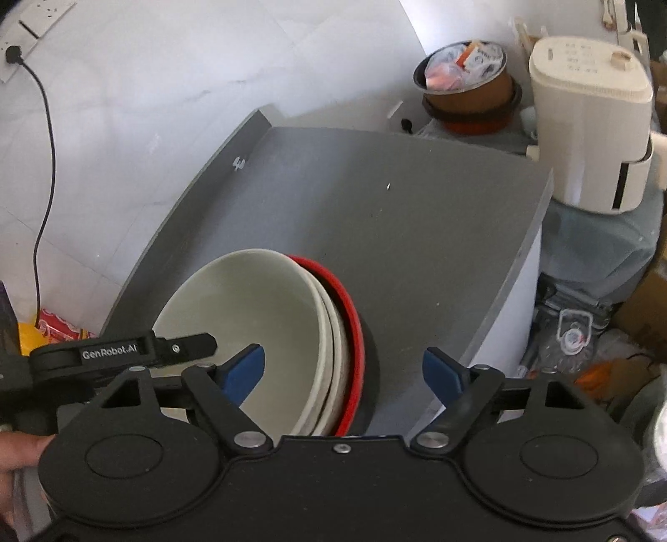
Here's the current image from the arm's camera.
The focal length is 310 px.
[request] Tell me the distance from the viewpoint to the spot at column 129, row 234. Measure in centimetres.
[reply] 44.0cm.
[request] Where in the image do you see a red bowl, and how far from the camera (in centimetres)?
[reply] column 354, row 334, 15.7cm
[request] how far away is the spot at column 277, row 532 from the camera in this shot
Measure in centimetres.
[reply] 3.4cm.
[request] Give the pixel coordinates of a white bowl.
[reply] column 338, row 355
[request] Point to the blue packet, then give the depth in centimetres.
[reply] Not in this picture.
